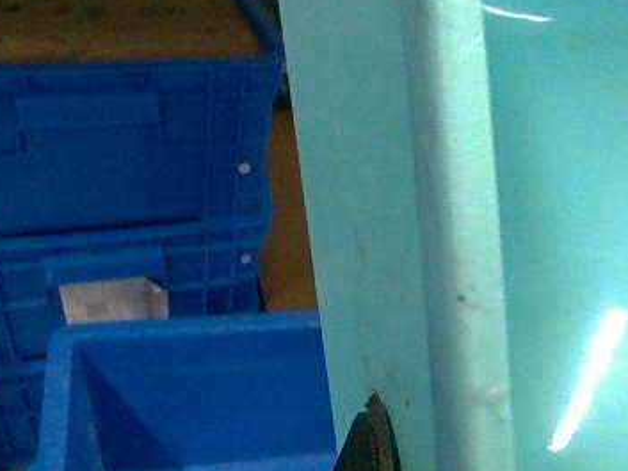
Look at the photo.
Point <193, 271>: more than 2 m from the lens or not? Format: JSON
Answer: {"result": false}
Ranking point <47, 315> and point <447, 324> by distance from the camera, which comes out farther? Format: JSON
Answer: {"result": "point <47, 315>"}
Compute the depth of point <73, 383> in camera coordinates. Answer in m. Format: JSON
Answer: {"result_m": 0.496}
